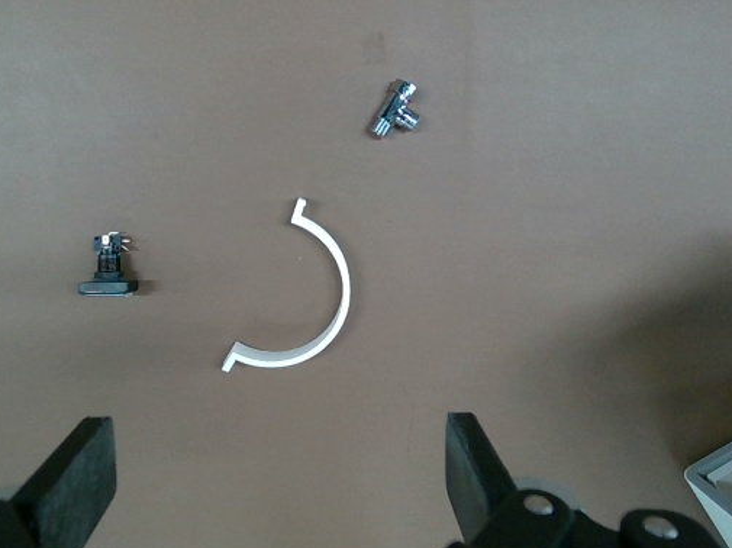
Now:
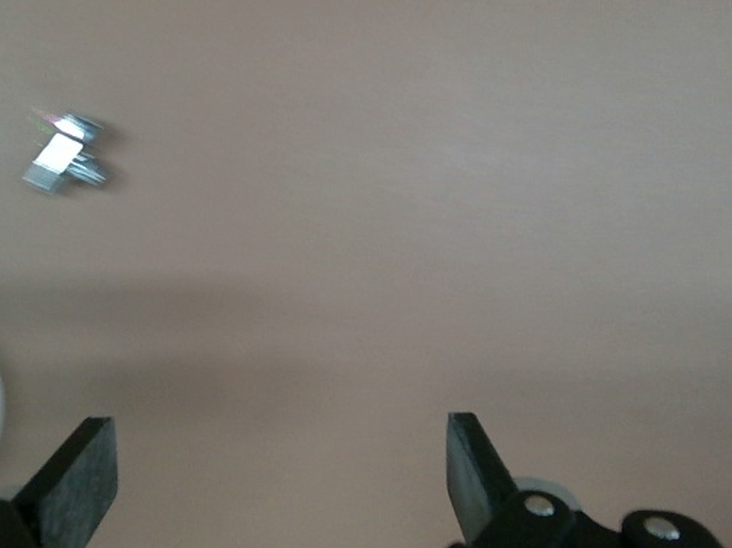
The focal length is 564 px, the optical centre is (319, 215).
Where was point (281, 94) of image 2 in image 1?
[538, 56]
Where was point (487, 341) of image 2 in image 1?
[687, 222]
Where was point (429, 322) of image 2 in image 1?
[645, 211]
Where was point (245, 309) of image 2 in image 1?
[517, 209]
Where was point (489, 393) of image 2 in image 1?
[688, 259]
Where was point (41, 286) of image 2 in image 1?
[376, 202]
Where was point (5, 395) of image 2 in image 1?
[355, 278]
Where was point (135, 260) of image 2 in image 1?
[440, 180]
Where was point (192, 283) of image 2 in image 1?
[480, 194]
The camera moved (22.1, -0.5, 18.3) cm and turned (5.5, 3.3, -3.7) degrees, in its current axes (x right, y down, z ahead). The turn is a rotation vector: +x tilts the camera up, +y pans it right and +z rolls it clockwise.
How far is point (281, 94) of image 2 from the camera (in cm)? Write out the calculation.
Match in image 1: (538, 56)
Lens distortion: small
With the camera's turn undone = (538, 56) rotated by (-5.5, -3.3, 3.7) degrees = (505, 128)
Disparity in x = 505 − 281 = 224 px
Pixels from centre = 505 − 319 = 186 px
Depth = (focal length × move right − pixels from centre × move ahead) ÷ disparity = (564 × 22.1 − 186 × 18.3) ÷ 224 = (12464.4 − 3403.8) ÷ 224 = 9060.6 ÷ 224 = 40.4 cm
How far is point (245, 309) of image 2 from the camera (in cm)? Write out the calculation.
Match in image 1: (517, 209)
Lens distortion: small
With the camera's turn undone = (517, 209) rotated by (-5.5, -3.3, 3.7) degrees = (480, 274)
Disparity in x = 480 − 245 = 235 px
Pixels from centre = 480 − 319 = 161 px
Depth = (focal length × move right − pixels from centre × move ahead) ÷ disparity = (564 × 22.1 − 161 × 18.3) ÷ 235 = (12464.4 − 2946.3) ÷ 235 = 9518.1 ÷ 235 = 40.5 cm
